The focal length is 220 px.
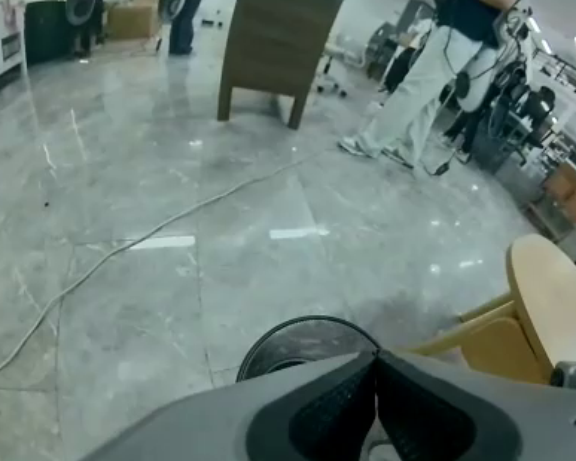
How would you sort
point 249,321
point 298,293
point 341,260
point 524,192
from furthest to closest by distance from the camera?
point 524,192 → point 341,260 → point 298,293 → point 249,321

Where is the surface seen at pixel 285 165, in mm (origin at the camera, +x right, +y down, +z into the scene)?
(-21, -295, 1046)

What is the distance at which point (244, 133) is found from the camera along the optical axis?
1.175 m

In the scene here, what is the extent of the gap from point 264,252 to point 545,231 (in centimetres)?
270.4

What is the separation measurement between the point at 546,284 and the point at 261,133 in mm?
1305

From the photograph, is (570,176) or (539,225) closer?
(570,176)

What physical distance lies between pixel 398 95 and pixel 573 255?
250.7 centimetres

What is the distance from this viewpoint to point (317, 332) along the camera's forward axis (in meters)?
0.578

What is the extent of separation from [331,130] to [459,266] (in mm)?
1167

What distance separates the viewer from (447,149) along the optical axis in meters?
1.996

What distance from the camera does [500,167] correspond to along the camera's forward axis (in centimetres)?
193.2

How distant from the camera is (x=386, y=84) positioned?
304.6 centimetres

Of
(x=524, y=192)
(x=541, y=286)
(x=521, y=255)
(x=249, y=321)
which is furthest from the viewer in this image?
(x=524, y=192)

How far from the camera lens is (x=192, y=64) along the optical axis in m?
1.841

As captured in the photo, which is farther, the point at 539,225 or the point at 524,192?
the point at 524,192

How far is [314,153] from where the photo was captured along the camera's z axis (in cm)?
117.7

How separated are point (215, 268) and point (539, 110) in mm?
3797

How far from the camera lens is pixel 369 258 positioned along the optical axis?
77.2 cm

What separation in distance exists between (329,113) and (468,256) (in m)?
1.429

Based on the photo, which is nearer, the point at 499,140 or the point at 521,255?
the point at 521,255

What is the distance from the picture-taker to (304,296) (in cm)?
64.0

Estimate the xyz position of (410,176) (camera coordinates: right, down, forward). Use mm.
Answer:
(763, -368, 1286)

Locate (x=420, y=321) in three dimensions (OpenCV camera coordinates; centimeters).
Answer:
(42.1, 31.1, 62.2)
